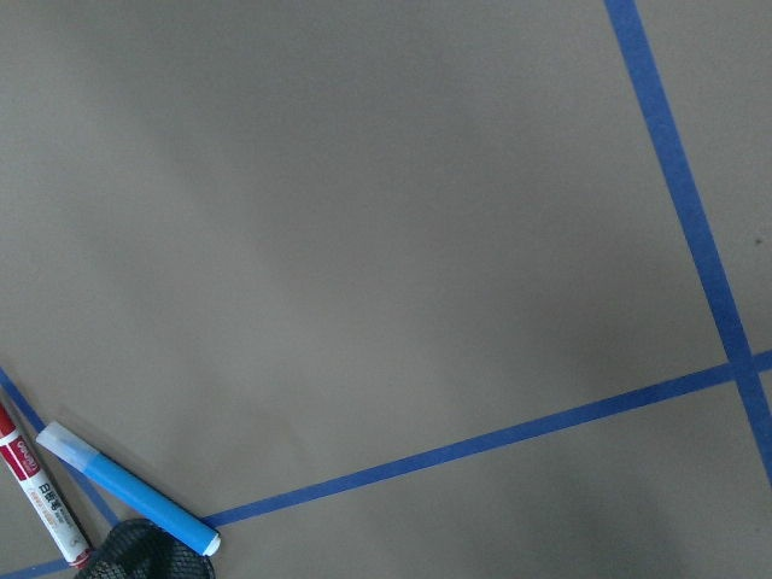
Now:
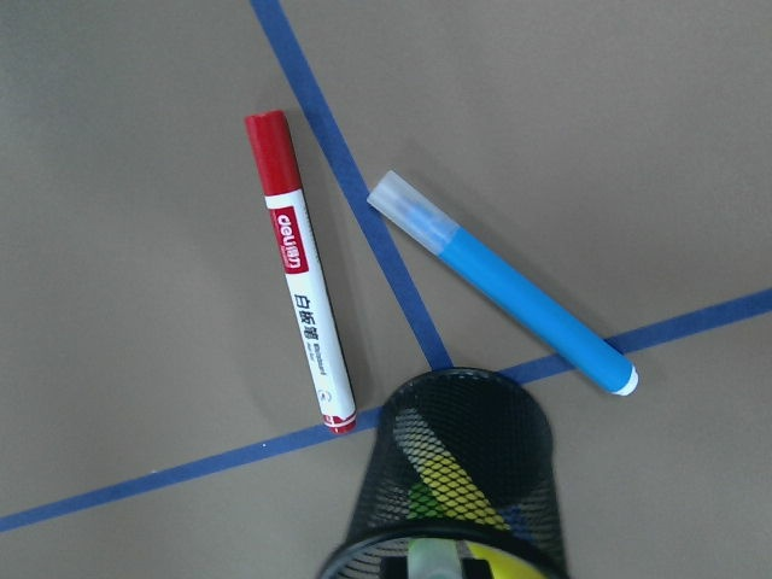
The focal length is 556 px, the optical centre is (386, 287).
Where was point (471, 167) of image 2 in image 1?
[98, 420]
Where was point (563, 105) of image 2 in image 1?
[135, 392]
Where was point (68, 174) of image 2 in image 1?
out of view
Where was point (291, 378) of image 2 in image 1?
[37, 530]
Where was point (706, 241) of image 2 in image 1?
[236, 466]
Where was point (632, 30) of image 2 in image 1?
[157, 357]
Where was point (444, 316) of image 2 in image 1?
[111, 500]
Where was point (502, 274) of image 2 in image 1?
[123, 484]
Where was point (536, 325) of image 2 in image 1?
[148, 513]
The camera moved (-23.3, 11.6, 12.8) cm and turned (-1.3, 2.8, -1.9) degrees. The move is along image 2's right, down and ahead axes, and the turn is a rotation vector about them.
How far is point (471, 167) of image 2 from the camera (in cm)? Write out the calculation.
In image 1: (98, 420)
Lens distortion: small
Without the rotation = (98, 420) rotated by (1.3, -2.8, 1.9) degrees = (60, 400)
Disparity in x = 60 - 471 = -411 px
Pixels from centre = 60 - 386 = -326 px
Depth = (focal length * move right - pixels from centre * move ahead) / disparity = (556 * (-23.3) - (-326) * 12.8) / (-411) = (-12954.8 - (-4172.8)) / (-411) = -8782 / (-411) = 21.4 cm
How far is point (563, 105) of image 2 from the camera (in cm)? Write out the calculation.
In image 1: (135, 392)
Lens distortion: small
Without the rotation = (135, 392) rotated by (1.3, -2.8, 1.9) degrees = (99, 372)
Disparity in x = 99 - 563 = -464 px
Pixels from centre = 99 - 386 = -287 px
Depth = (focal length * move right - pixels from centre * move ahead) / disparity = (556 * (-23.3) - (-287) * 12.8) / (-464) = (-12954.8 - (-3673.6)) / (-464) = -9281.2 / (-464) = 20.0 cm
